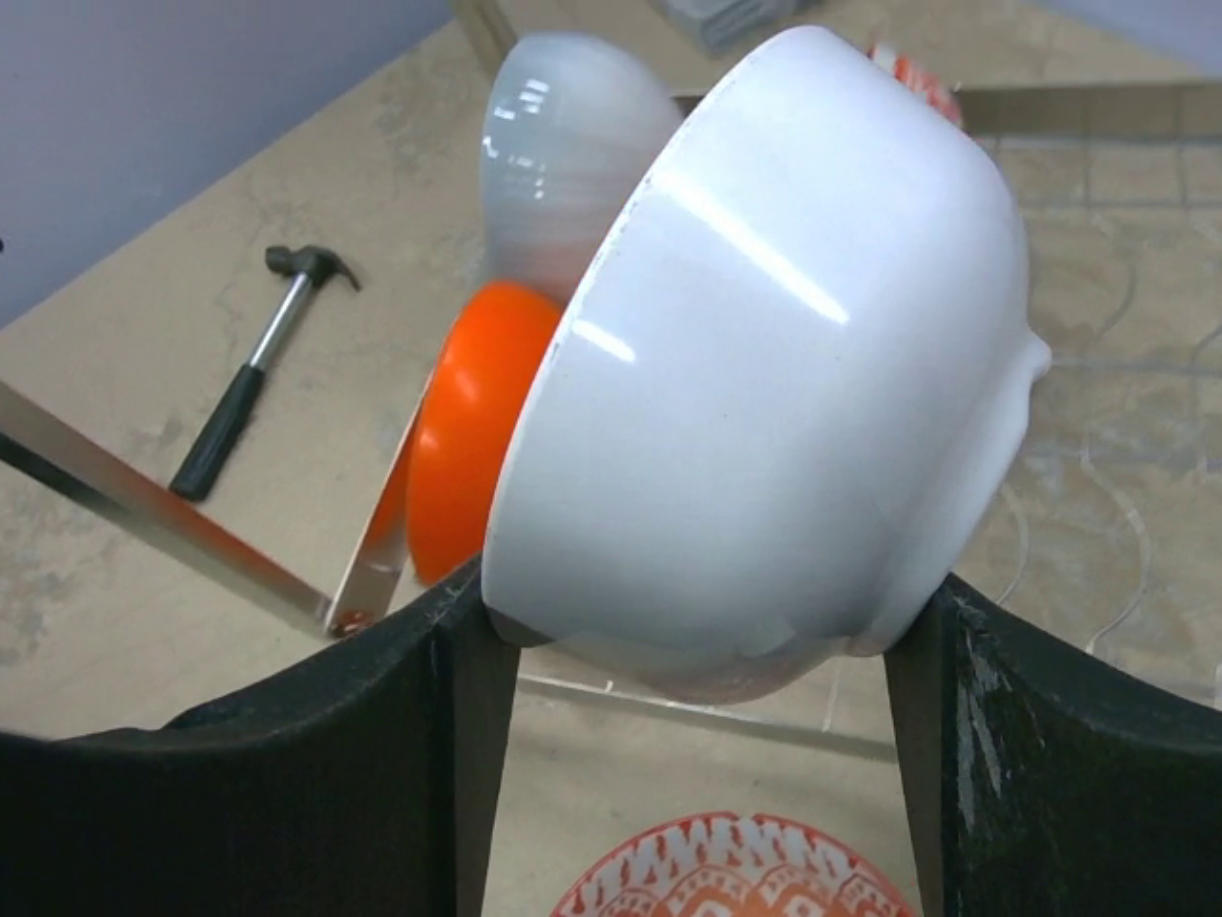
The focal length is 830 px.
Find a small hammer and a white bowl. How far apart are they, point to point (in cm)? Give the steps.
Small hammer: at (312, 262), depth ≈ 48.3 cm
White bowl: at (772, 425), depth ≈ 9.5 cm
Difference across the image ≈ 26.8 cm
Depth difference = 48.3 − 9.5 = 38.8 cm
Straight-line distance = √(difference across the image² + depth difference²) = √(26.8² + 38.8²) = 47.2 cm
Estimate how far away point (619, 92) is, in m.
0.300
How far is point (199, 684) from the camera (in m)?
0.380
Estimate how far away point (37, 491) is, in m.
0.459
